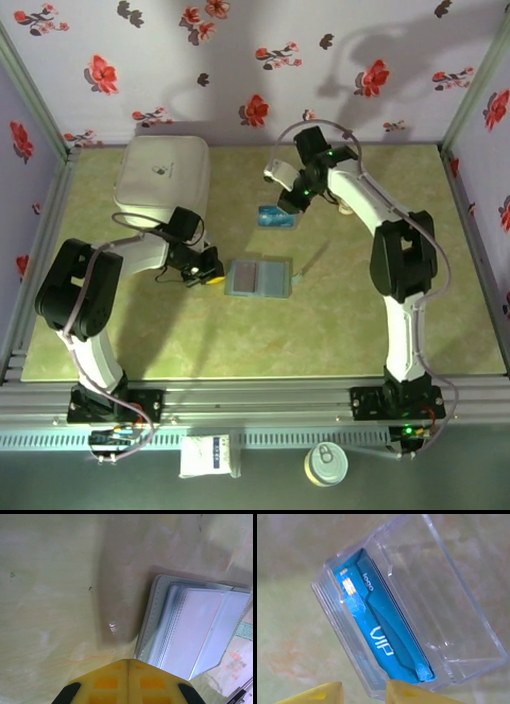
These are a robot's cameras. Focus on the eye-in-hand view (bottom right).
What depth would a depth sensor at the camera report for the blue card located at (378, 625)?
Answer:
Approximately 17.4 centimeters
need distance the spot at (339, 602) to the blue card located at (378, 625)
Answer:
Approximately 3.8 centimeters
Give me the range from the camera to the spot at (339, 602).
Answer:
Approximately 19.2 centimeters
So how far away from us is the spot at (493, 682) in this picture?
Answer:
Approximately 21.9 centimeters
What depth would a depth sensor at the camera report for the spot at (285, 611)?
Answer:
Approximately 20.0 centimeters
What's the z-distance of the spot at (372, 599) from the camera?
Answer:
Approximately 17.0 centimeters
